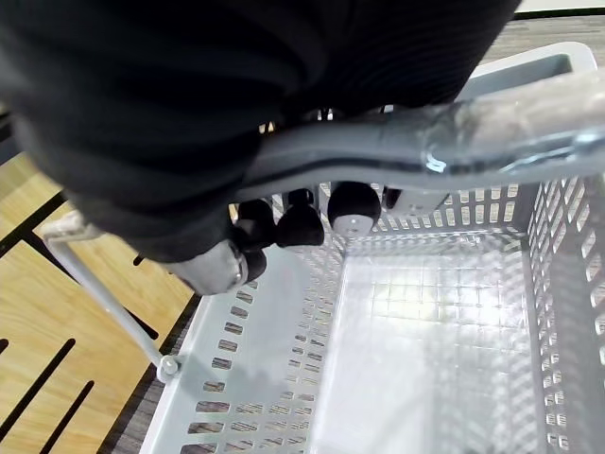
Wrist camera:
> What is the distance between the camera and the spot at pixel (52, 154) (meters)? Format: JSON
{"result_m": 0.050}
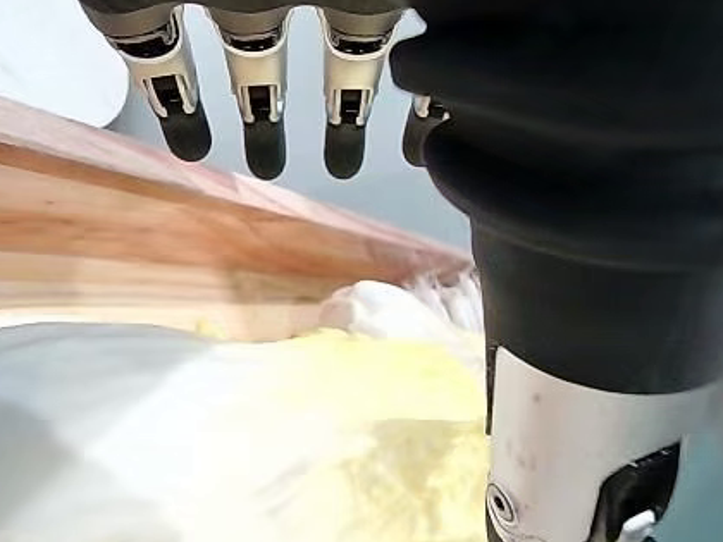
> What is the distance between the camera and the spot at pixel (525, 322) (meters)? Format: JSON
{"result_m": 0.077}
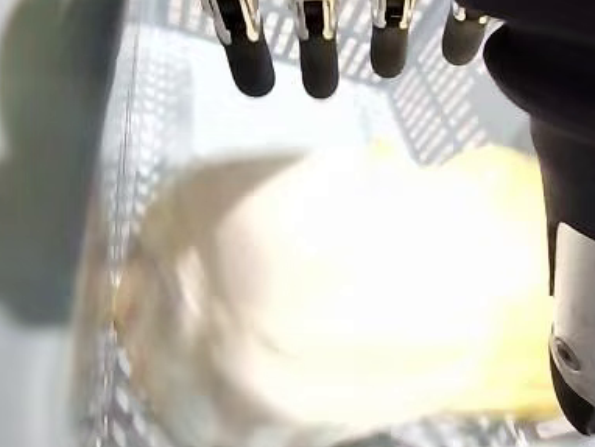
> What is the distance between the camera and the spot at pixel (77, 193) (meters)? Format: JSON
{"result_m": 0.074}
